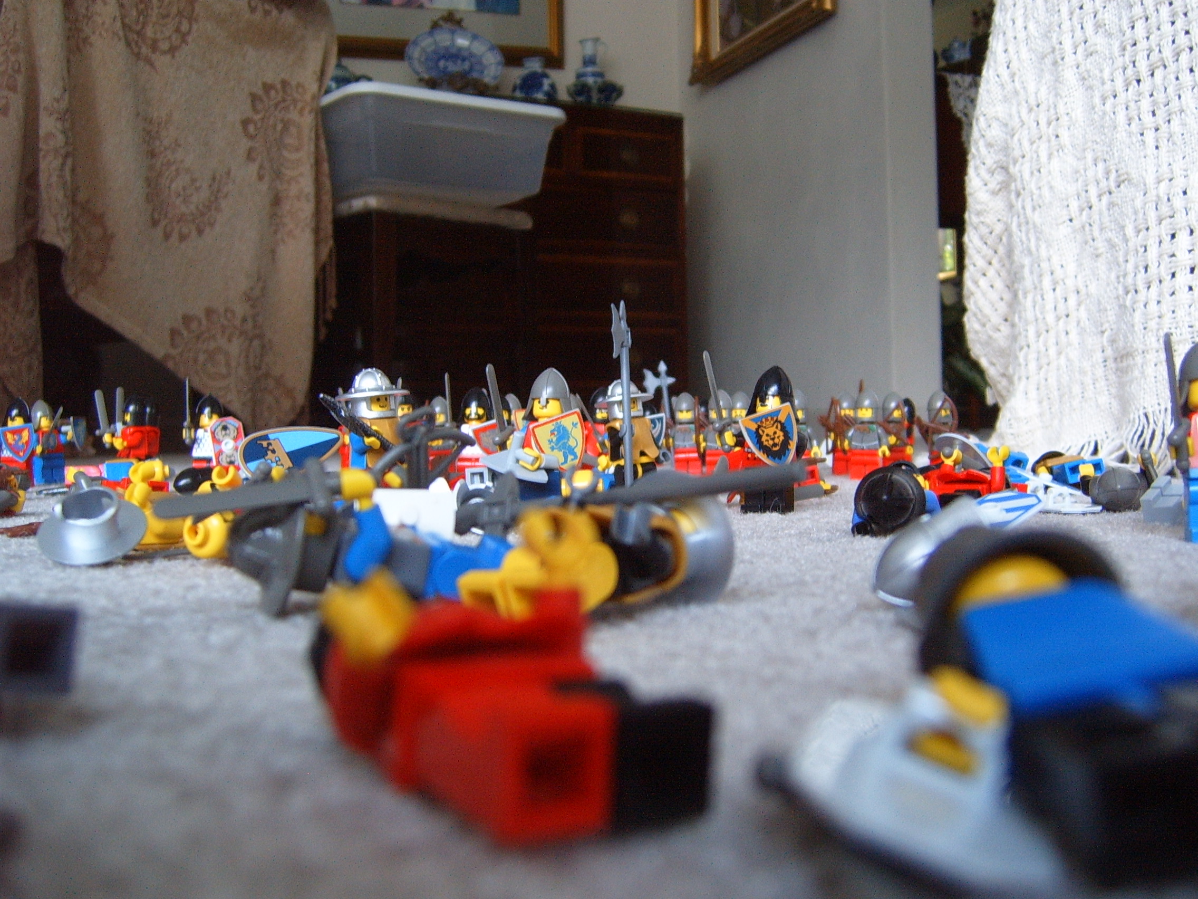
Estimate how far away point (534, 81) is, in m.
3.261
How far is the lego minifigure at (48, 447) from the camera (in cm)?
67.5
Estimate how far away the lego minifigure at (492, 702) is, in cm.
10.3
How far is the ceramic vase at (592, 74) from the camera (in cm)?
340.0
